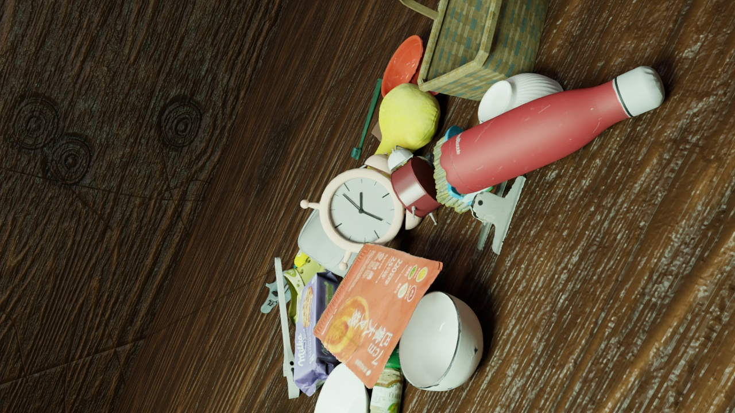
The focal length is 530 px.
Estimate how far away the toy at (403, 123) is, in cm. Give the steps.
Opposite edges: (409, 83), (409, 150)
Physical size across the line of sight ≈ 11.4 cm
Size in pixels = 150 - 83 = 67 px
Depth = focal length * physical size / size in pixels = 530 * 11.4 / 67 = 90.2 cm
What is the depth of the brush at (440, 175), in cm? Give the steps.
Opposite edges: (436, 142), (470, 208)
Physical size across the line of sight ≈ 10.3 cm
Size in pixels = sqrt((470 - 436)^2 + (208 - 142)^2) = 74 px
Depth = focal length * physical size / size in pixels = 530 * 10.3 / 74 = 73.8 cm
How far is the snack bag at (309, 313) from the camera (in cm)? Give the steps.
Opposite edges: (316, 273), (316, 389)
Physical size across the line of sight ≈ 20.7 cm
Size in pixels = 389 - 273 = 116 px
Depth = focal length * physical size / size in pixels = 530 * 20.7 / 116 = 94.6 cm
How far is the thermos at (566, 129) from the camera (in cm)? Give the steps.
Opposite edges: (444, 173), (661, 78)
Physical size across the line of sight ≈ 25.8 cm
Size in pixels = sqrt((661 - 444)^2 + (173 - 78)^2) = 237 px
Depth = focal length * physical size / size in pixels = 530 * 25.8 / 237 = 57.7 cm
